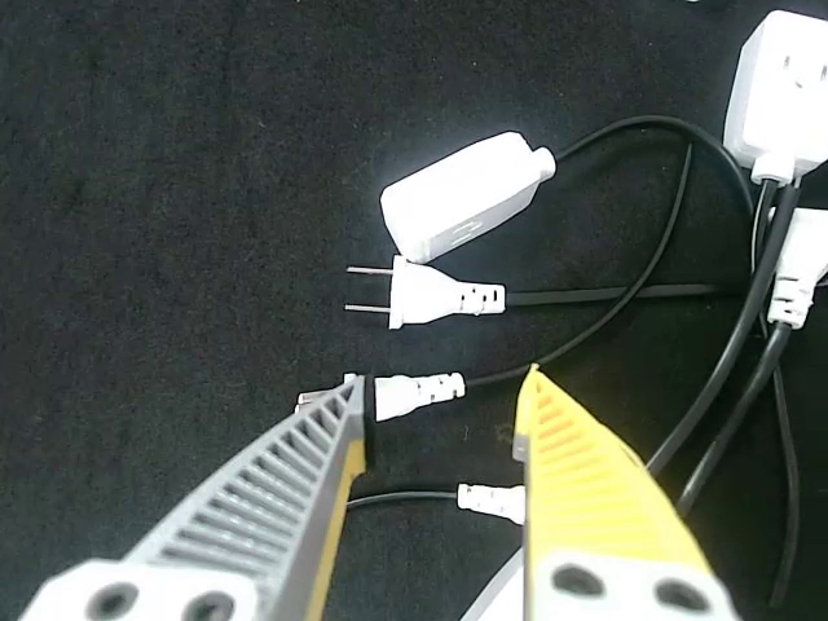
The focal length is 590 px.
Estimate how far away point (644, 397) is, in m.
0.19
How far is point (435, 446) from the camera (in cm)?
19.2
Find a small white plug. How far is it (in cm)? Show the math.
Position in the image: (804, 261)
Endpoints: (787, 323), (819, 209)
Apparent size = √((819 - 787)² + (323 - 209)²) = 118 px
Physical size ≈ 3.8 cm
Depth = focal length × physical size / apparent size = 590 × 3.8 / 118 = 19.0 cm
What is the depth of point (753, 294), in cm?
17.8
